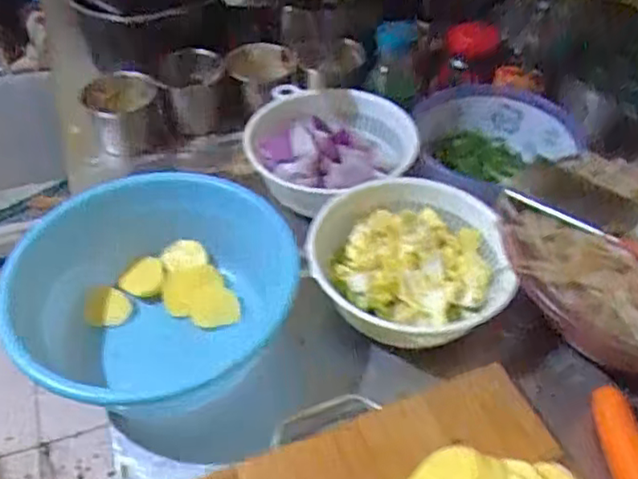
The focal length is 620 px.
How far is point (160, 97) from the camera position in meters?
1.01

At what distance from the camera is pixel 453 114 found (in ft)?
2.81

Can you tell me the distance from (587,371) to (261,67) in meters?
0.57

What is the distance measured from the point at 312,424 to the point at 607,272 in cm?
31.6

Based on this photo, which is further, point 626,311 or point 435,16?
point 435,16

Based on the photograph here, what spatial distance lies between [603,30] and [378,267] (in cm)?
48.4

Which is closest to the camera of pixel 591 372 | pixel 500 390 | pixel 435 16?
pixel 500 390

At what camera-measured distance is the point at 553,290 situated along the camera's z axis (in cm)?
61.5

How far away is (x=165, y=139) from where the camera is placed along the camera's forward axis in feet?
3.58

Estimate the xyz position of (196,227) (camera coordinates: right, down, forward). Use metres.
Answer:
(-0.158, -0.016, 0.808)

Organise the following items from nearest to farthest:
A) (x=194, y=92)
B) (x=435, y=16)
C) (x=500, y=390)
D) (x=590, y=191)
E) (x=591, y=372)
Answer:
1. (x=500, y=390)
2. (x=591, y=372)
3. (x=590, y=191)
4. (x=435, y=16)
5. (x=194, y=92)

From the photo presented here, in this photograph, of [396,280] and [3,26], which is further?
[3,26]

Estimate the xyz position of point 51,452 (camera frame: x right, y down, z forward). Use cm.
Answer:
(-64.9, 51.5, 151.3)

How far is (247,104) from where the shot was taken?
1048mm

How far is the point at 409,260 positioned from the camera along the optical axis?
68.8 centimetres

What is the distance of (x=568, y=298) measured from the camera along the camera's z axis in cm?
61.1

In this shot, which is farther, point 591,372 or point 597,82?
point 597,82

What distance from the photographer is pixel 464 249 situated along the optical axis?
0.71m

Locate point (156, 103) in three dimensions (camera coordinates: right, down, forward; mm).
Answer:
(-263, -220, 1011)

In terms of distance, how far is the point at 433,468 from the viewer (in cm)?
52.8

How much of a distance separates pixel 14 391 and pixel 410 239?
1.60 metres

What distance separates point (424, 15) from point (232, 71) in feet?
0.95

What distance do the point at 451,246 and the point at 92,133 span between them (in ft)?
2.19
